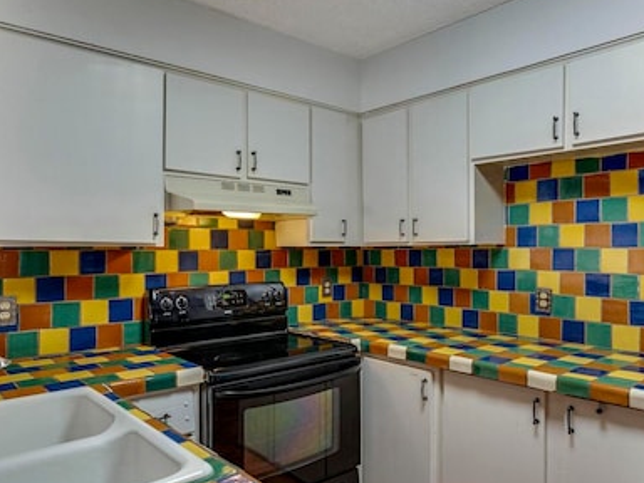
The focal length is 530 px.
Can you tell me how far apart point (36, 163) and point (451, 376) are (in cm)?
166

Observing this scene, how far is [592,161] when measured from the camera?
7.01ft

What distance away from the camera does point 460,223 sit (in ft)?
7.61

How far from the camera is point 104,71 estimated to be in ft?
6.36

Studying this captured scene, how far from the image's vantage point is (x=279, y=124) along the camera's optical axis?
245 cm

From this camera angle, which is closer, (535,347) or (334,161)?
(535,347)

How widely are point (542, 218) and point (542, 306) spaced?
38cm

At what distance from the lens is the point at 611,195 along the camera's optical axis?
2072 mm

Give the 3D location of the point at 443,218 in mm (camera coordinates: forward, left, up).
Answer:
(2380, -551, 100)

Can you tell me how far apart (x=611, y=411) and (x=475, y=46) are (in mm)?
1533

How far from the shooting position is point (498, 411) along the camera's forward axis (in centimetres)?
186

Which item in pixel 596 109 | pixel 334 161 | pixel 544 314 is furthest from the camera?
pixel 334 161

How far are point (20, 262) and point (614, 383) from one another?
207 centimetres

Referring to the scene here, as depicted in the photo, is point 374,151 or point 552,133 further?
point 374,151

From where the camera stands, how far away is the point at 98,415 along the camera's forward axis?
1416 mm

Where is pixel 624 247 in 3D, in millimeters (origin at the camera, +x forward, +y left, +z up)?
(2033, -1187, -24)

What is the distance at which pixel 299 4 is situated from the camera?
218cm

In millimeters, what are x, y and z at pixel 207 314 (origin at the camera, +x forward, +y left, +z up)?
(2373, 507, -327)

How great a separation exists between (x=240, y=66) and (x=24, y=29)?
82 cm

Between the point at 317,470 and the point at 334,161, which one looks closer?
the point at 317,470

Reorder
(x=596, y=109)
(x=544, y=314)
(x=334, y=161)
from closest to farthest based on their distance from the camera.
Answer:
(x=596, y=109), (x=544, y=314), (x=334, y=161)

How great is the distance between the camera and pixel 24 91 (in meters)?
1.77

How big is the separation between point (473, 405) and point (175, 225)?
4.84ft
